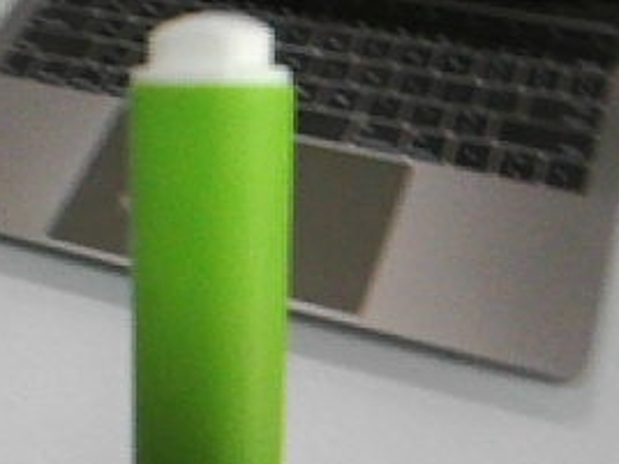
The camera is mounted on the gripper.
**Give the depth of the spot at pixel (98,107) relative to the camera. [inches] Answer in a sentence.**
The estimated depth of the spot at pixel (98,107) from the camera is 20.7 inches.

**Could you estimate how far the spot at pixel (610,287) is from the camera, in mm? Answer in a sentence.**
The spot at pixel (610,287) lies at roughly 463 millimeters from the camera.

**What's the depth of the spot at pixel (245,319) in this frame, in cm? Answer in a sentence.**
From the viewpoint of this photo, the spot at pixel (245,319) is 9.6 centimeters away.

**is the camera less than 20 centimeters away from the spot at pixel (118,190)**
No

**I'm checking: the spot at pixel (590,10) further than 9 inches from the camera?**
Yes

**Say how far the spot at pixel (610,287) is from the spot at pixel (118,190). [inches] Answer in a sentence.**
The distance of the spot at pixel (610,287) from the spot at pixel (118,190) is about 8.1 inches.

